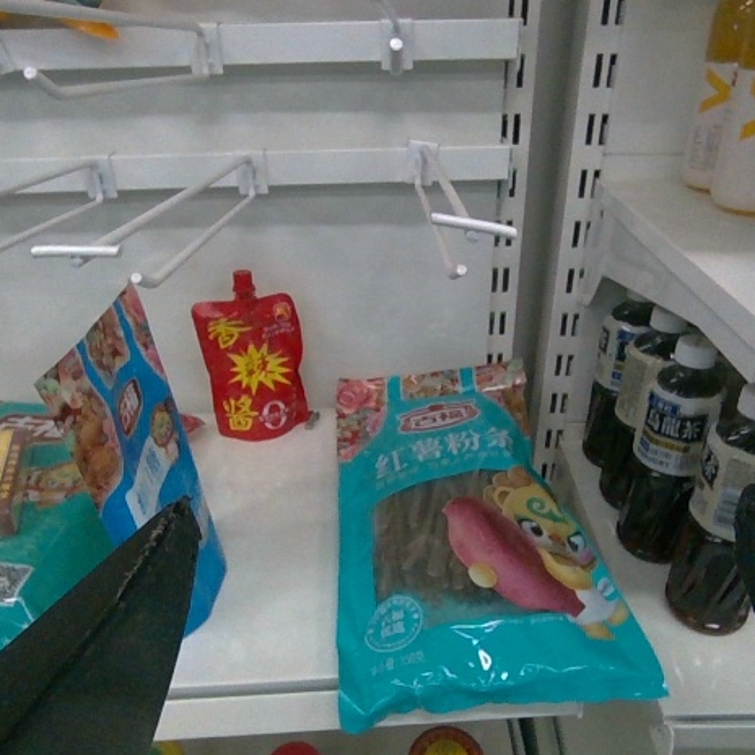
width across the red pouch (millimeters): 96
the red pouch distance from lens (millimeters): 626
